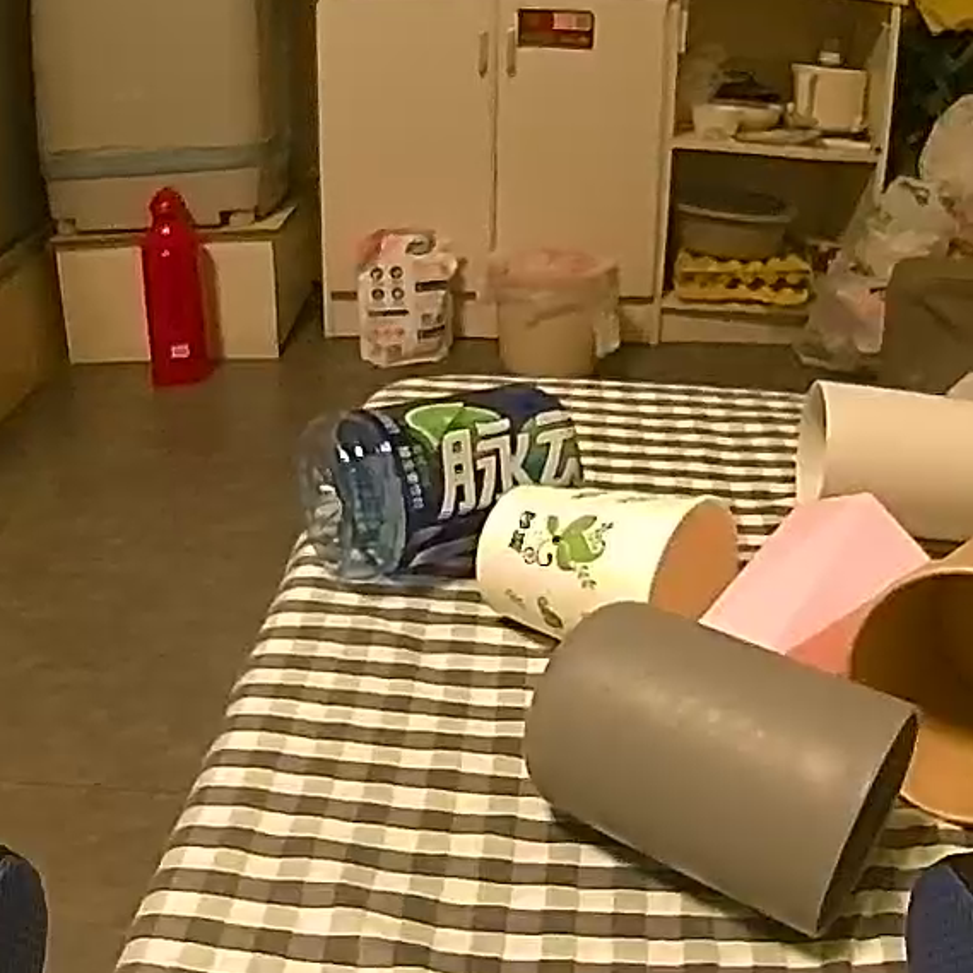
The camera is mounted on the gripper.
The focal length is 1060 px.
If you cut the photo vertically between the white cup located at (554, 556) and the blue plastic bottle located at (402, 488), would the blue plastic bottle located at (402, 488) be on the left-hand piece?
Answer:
yes
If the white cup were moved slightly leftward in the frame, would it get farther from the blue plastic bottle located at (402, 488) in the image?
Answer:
no
